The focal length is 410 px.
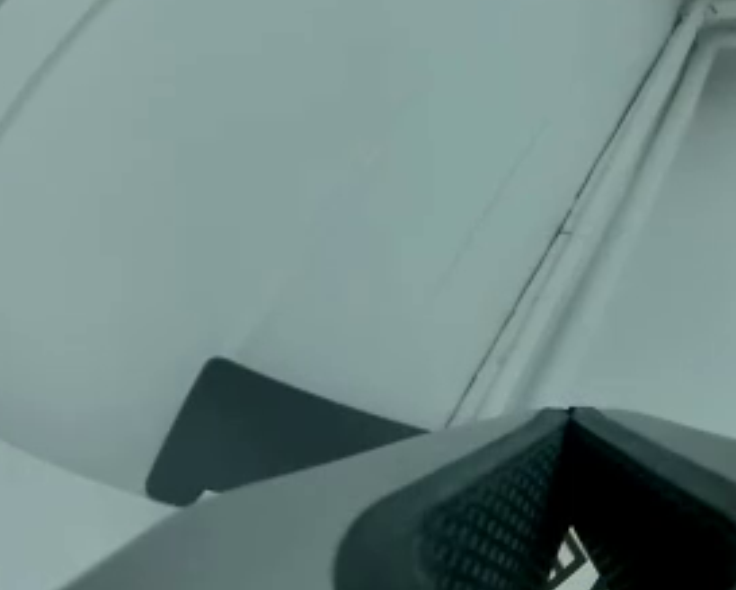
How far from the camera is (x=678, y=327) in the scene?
924 millimetres

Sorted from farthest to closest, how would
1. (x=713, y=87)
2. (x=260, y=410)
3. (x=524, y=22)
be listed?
(x=713, y=87) > (x=524, y=22) > (x=260, y=410)

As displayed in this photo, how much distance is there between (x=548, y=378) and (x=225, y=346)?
2.598 ft

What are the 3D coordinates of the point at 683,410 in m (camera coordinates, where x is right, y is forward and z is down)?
(0.770, 0.841, 0.348)

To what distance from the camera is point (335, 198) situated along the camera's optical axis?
73.0 centimetres

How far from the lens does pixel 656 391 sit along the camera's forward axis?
2.996 ft

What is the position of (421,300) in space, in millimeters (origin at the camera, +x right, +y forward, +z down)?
(111, 886, 12)

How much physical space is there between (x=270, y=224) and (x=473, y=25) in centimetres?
55.6

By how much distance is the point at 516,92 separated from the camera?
2.713 feet

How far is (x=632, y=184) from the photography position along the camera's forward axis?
3.695ft

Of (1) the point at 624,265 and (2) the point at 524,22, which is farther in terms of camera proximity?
(1) the point at 624,265

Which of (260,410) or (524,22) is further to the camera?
(524,22)

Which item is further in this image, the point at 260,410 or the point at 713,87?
the point at 713,87

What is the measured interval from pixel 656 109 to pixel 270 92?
1192 mm

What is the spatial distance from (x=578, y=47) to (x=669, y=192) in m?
0.631

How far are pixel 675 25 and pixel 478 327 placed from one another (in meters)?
1.418

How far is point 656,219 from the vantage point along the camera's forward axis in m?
1.090

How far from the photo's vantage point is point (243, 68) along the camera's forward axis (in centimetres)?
59.4

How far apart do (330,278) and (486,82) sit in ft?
1.703

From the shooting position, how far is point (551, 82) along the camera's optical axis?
2.834 ft

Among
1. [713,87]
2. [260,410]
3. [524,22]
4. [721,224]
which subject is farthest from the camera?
[713,87]

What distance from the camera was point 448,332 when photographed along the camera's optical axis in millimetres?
951

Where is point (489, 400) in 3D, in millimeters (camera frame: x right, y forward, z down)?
(272, 960, 259)
